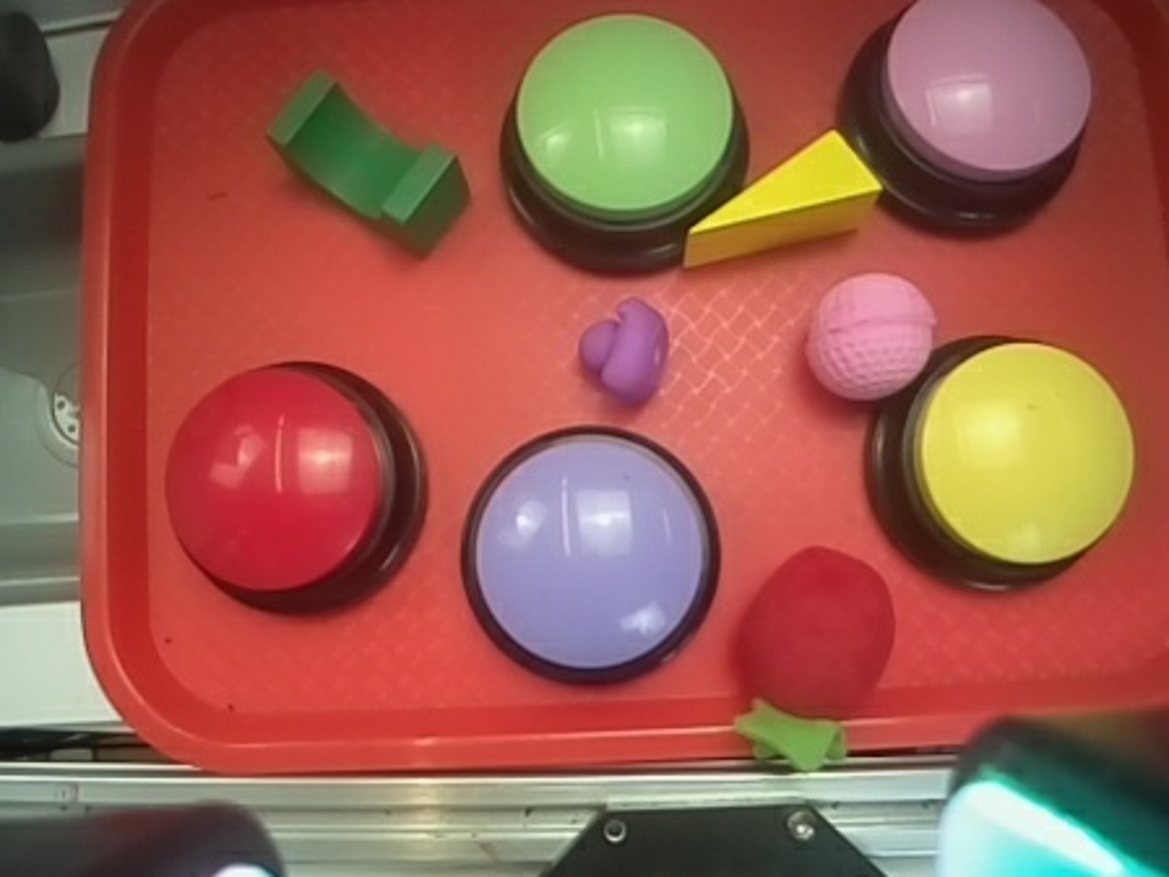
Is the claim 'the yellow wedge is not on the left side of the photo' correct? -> Yes.
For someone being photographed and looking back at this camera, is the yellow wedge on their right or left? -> Left.
